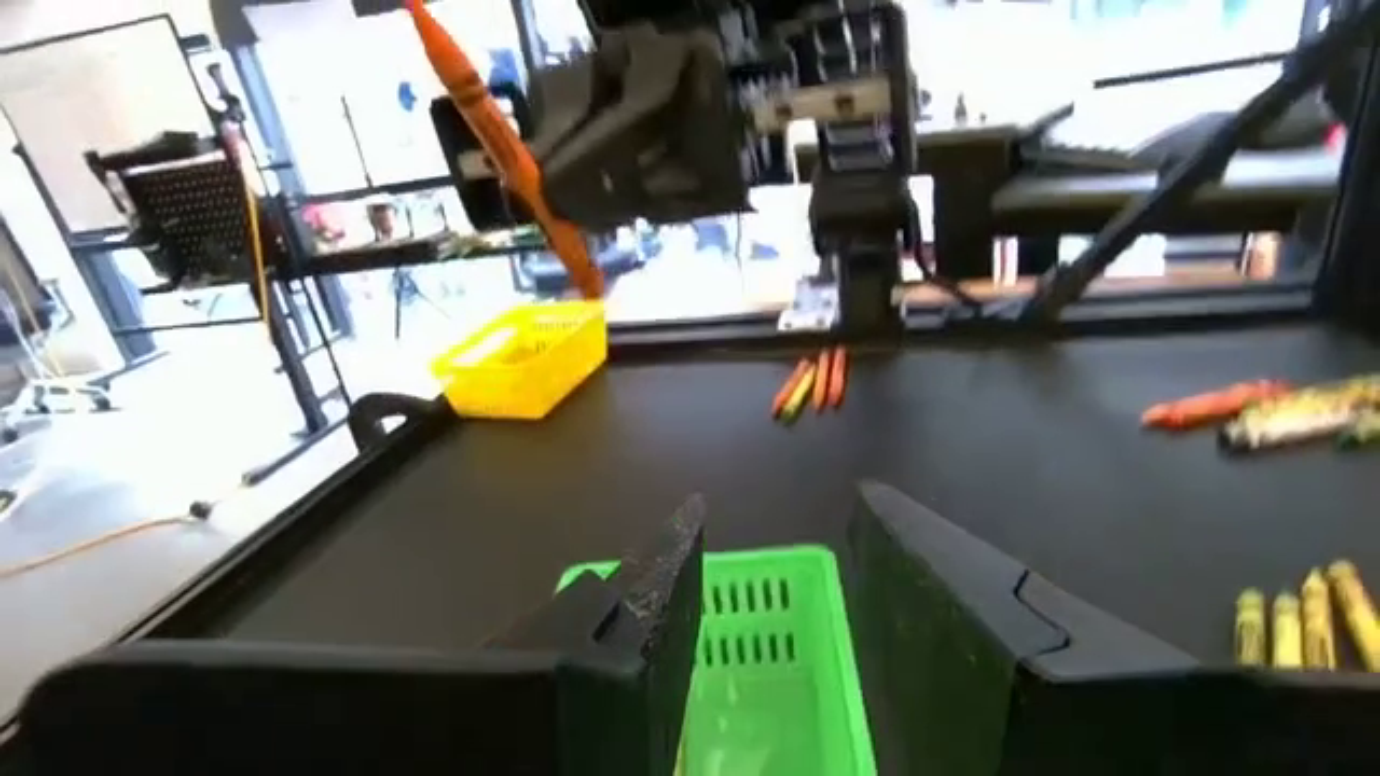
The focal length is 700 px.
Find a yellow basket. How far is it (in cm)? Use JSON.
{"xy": [533, 367], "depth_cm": 57.9}
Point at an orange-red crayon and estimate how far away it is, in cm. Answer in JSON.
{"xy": [520, 173], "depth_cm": 19.1}
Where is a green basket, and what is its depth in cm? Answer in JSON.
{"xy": [773, 710], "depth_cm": 28.2}
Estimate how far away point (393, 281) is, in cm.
364.6
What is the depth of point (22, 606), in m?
1.998
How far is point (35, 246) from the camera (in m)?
3.353
